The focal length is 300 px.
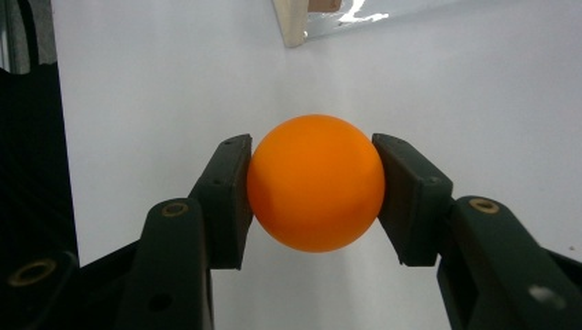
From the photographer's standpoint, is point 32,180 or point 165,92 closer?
point 165,92

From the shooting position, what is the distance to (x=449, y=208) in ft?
0.248

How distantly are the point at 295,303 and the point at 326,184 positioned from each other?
12.1cm

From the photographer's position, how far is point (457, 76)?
6.82 inches

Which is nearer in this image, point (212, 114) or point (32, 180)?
point (212, 114)

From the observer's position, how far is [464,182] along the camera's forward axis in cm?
16.8

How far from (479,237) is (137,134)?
0.198 meters

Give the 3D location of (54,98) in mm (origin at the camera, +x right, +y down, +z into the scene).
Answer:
(-244, -69, 306)

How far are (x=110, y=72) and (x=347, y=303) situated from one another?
0.214m

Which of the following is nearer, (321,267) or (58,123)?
(321,267)

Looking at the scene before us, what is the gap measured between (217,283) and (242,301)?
1.9cm

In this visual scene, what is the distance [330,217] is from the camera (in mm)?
83

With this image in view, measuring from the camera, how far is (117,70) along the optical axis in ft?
0.660

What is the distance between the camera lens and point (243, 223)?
8.7cm

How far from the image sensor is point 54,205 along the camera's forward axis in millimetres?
291

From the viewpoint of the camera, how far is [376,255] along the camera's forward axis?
172 millimetres

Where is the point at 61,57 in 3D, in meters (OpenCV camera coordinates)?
(-0.160, -0.075, 0.207)

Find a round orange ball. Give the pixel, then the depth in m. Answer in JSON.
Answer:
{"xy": [316, 182], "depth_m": 0.083}
